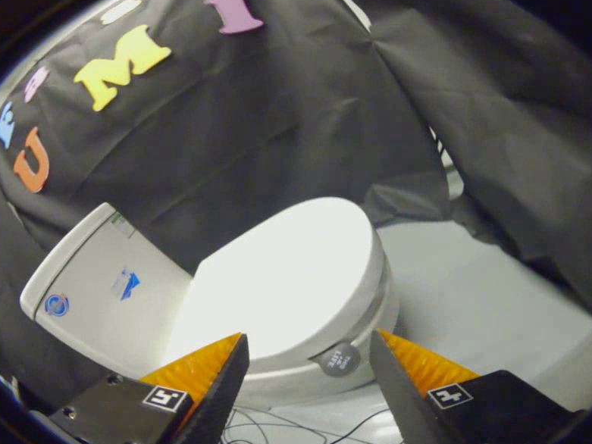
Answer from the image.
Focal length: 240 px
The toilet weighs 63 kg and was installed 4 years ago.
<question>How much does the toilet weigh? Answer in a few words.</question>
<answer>63 kg</answer>
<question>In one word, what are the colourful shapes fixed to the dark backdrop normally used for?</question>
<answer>Spelling</answer>
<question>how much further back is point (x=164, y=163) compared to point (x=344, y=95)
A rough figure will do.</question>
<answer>About 122 millimetres further away.</answer>
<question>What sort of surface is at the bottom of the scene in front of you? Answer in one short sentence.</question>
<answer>It is a smooth, pale grey floor.</answer>
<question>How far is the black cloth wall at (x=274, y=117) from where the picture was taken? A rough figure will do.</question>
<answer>Roughly 861 millimetres.</answer>
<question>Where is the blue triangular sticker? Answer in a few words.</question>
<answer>On the toilet's tank</answer>
